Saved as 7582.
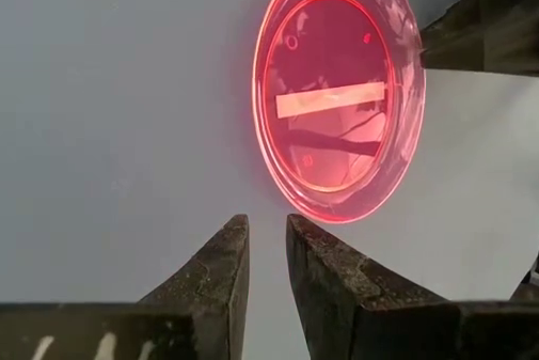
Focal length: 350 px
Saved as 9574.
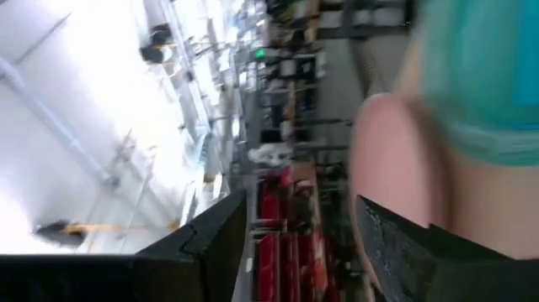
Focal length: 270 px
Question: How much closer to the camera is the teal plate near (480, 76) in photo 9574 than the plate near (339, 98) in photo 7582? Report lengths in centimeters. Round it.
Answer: 5 centimeters

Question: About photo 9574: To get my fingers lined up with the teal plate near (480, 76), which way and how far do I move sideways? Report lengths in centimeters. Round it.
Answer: 12 centimeters to the right

